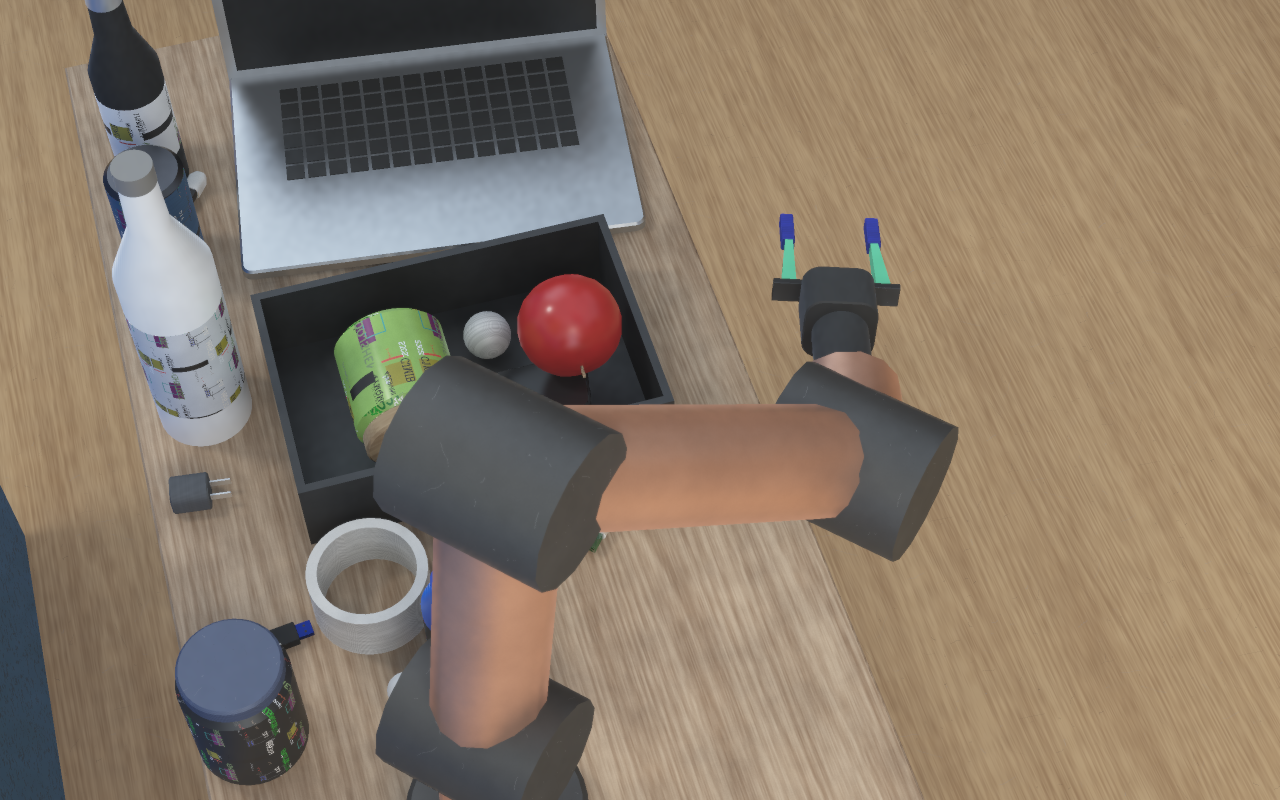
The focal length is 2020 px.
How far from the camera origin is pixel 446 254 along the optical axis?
5.495ft

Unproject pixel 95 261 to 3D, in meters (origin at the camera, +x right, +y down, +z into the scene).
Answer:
(-0.737, -0.187, 2.739)

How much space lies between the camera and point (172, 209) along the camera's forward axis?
1669 millimetres

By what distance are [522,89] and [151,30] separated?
51.34 inches

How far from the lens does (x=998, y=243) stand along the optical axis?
2.756 metres

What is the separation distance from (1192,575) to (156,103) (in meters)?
1.388

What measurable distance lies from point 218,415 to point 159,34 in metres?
1.509

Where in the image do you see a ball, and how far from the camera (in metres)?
[487,335], 1.672 metres

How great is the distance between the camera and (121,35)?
5.465 ft

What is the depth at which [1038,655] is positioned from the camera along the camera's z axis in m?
2.396

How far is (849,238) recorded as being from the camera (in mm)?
2761

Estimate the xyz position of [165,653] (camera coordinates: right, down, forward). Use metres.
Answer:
(-0.562, 0.300, 2.398)

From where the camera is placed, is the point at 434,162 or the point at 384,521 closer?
the point at 384,521

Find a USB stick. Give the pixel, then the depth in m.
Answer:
[293,633], 1.547 m

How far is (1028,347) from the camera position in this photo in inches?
104.54

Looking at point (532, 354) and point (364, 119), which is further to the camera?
point (364, 119)

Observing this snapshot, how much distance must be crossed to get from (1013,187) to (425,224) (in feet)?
4.149

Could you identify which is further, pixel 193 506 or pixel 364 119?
pixel 364 119

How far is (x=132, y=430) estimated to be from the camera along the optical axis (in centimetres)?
258.0
